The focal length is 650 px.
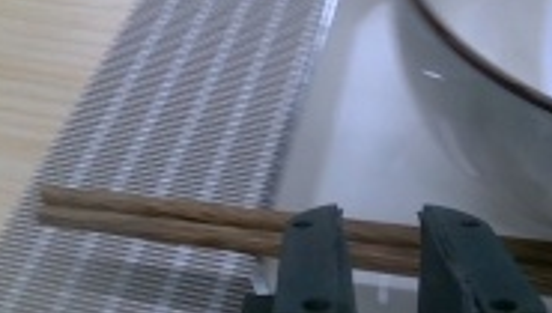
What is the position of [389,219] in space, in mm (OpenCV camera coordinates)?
(30, 16, 167)

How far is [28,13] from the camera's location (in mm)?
240

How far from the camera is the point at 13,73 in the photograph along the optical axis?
22.0 centimetres

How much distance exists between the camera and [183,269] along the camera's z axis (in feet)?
0.542

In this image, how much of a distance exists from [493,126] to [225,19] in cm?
13.3

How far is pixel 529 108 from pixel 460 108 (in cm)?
1.8

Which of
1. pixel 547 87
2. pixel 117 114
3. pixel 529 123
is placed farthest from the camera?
pixel 117 114

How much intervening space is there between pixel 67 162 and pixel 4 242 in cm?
2.9

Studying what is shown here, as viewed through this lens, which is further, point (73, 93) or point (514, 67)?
point (73, 93)

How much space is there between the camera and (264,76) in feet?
0.685

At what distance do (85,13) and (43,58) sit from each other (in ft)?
0.080

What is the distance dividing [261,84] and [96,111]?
5.1 centimetres

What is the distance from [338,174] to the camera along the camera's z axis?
6.99 inches

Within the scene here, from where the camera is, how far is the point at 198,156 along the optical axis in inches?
7.45

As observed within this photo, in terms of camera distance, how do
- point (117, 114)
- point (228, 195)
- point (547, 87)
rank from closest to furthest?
point (547, 87) < point (228, 195) < point (117, 114)

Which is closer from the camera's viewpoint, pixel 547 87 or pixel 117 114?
pixel 547 87

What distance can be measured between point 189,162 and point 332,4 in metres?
0.081

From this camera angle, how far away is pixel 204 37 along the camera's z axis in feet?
0.732

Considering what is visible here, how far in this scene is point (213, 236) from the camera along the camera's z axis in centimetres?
14.5

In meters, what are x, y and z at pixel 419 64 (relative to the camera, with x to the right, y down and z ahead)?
(0.029, -0.018, 0.130)

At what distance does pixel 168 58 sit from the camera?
0.715 ft

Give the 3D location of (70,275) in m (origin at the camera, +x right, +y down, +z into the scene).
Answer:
(-0.052, 0.031, 0.167)
